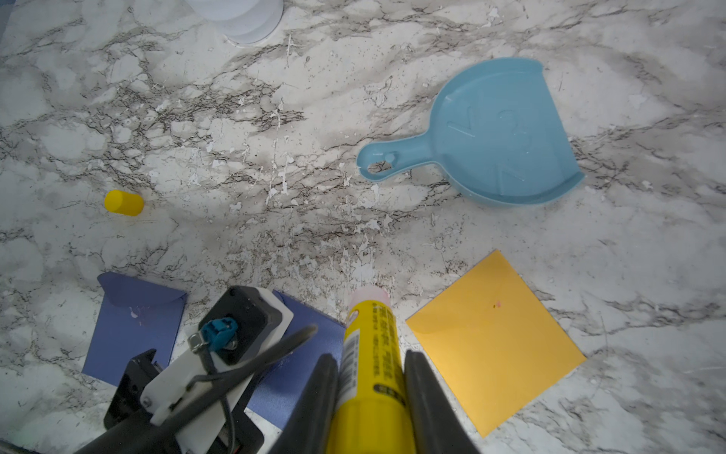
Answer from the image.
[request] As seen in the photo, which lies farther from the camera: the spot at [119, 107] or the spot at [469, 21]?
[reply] The spot at [119, 107].
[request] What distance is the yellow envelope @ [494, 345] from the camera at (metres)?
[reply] The camera is 0.229 m from the yellow envelope @ [494, 345].
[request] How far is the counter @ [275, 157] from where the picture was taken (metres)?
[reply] It's about 0.299 m away.
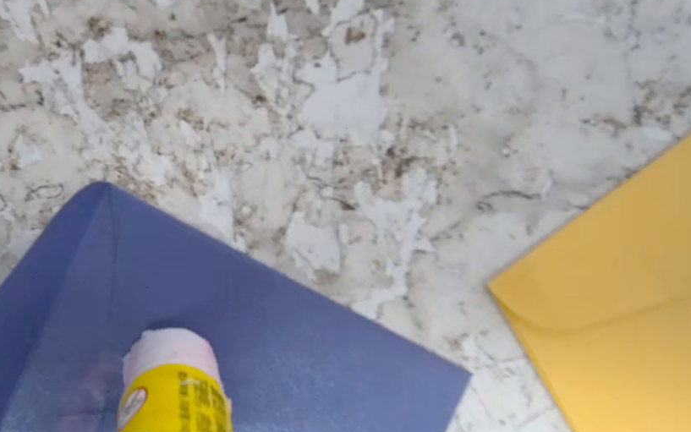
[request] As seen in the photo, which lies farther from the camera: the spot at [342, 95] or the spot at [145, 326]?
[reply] The spot at [342, 95].
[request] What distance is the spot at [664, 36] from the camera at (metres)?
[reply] The camera is 0.192 m from the spot at [664, 36].
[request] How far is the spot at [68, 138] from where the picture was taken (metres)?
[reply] It's about 0.133 m away.
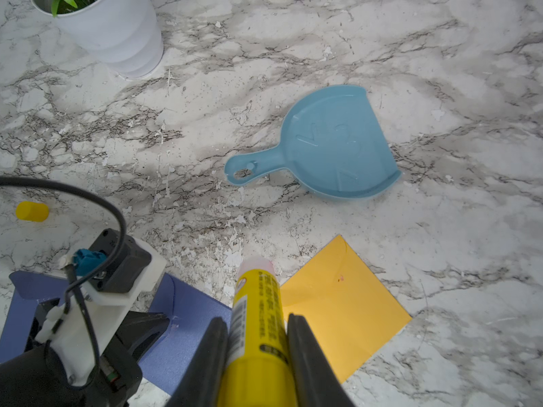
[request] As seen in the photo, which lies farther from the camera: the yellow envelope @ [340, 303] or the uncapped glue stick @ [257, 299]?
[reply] The yellow envelope.
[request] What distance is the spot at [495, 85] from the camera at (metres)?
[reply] The camera is 0.311 m from the spot at [495, 85].
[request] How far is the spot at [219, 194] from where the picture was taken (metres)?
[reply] It's about 0.302 m away.
